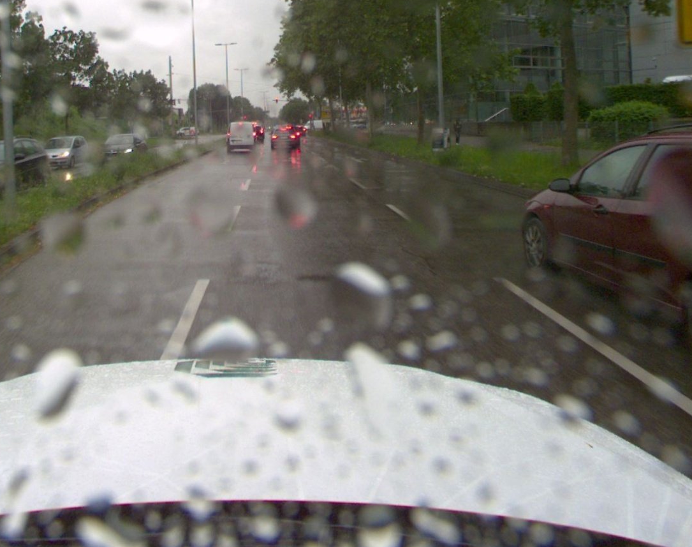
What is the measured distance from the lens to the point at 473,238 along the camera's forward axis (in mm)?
8986

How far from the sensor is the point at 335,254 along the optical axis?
25.2 ft

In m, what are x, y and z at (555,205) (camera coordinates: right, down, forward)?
(1.92, -0.68, 6.42)

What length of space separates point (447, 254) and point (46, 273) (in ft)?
15.2

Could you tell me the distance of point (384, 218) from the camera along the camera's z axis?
1057cm

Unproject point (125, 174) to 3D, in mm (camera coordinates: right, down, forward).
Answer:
(-5679, -2361, 15124)

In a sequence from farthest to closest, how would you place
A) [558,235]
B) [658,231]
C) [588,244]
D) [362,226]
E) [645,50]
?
1. [645,50]
2. [362,226]
3. [558,235]
4. [588,244]
5. [658,231]

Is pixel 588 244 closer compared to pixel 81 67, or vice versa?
pixel 588 244

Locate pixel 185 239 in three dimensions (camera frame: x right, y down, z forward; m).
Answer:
(-2.23, -0.41, 8.44)

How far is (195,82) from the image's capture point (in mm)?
35355

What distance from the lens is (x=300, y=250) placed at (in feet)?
25.9

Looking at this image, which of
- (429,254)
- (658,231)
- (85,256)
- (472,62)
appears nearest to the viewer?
(658,231)

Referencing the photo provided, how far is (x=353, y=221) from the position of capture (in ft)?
33.8

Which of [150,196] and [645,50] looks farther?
[150,196]

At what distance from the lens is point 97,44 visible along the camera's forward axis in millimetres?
42394

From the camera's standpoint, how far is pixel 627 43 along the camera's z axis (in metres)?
10.6

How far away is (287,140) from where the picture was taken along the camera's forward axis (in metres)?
40.2

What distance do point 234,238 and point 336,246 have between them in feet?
4.84

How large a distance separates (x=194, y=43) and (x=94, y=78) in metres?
14.4

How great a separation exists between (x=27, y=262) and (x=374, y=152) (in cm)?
2714

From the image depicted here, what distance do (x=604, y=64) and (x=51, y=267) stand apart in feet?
30.0

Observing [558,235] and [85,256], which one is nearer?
[558,235]

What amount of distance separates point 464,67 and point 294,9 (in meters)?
20.7
